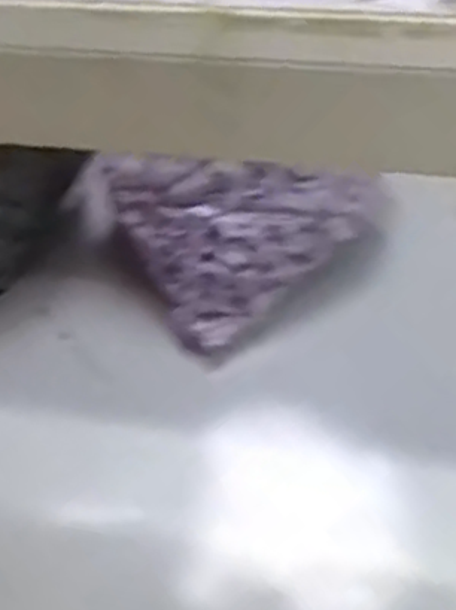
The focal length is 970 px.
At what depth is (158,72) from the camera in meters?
0.305

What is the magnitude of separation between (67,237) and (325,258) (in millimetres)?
228

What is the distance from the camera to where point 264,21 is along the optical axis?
0.939 feet

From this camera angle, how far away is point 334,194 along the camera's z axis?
827mm

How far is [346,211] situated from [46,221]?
0.260 metres

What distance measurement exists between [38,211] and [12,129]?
49.0 cm

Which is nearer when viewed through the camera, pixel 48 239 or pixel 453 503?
pixel 453 503

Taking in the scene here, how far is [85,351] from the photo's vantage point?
32.56 inches

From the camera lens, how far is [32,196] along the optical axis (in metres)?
0.794

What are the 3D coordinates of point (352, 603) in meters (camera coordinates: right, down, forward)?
(0.083, 0.199, 0.691)

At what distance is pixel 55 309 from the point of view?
0.855 meters

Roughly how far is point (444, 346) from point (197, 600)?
290 millimetres

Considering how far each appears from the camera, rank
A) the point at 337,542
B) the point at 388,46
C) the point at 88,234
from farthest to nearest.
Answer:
the point at 88,234 → the point at 337,542 → the point at 388,46

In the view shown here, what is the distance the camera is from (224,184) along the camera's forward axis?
816 mm

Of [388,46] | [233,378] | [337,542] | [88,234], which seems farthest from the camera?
[88,234]

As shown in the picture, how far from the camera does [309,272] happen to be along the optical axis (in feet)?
2.768

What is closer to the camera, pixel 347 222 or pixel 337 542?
pixel 337 542

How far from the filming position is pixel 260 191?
2.677ft

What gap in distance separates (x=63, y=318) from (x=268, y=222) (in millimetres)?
199

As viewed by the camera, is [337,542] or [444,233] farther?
[444,233]

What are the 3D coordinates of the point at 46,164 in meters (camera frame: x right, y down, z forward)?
(-0.147, -0.113, 0.770)

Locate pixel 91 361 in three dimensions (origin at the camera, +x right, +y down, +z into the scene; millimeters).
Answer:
(-115, 47, 819)
